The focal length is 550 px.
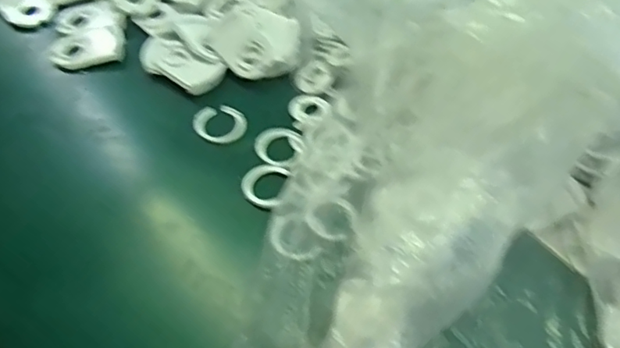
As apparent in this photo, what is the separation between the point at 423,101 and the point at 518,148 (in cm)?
10.0

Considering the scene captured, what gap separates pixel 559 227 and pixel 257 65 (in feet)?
1.24

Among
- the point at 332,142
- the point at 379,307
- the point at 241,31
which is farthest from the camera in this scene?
the point at 241,31

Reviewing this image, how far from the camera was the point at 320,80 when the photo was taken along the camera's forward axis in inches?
25.57

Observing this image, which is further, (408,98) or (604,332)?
(408,98)

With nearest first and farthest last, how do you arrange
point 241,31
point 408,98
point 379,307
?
point 379,307 < point 408,98 < point 241,31

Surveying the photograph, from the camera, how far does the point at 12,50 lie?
671 mm

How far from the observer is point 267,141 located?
0.60 metres

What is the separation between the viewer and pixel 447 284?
17.68 inches

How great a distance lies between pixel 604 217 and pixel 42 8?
713 millimetres

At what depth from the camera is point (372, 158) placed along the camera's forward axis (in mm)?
564

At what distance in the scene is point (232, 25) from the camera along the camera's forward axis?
25.67 inches

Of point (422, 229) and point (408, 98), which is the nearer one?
point (422, 229)

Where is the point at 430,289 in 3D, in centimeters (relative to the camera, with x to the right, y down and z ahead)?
(9.9, 9.5, 45.0)

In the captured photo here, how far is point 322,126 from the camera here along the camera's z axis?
0.59m

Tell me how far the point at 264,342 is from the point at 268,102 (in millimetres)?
293

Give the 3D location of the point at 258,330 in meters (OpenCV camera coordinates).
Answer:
(-0.042, 0.130, 0.453)

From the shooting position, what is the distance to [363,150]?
0.57 metres

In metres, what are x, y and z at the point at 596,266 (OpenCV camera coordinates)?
(0.254, 0.082, 0.484)

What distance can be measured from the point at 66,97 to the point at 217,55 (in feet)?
0.60

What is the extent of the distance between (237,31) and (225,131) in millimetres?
130

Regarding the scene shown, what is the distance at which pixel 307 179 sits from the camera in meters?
0.55

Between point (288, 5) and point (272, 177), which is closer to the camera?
point (272, 177)
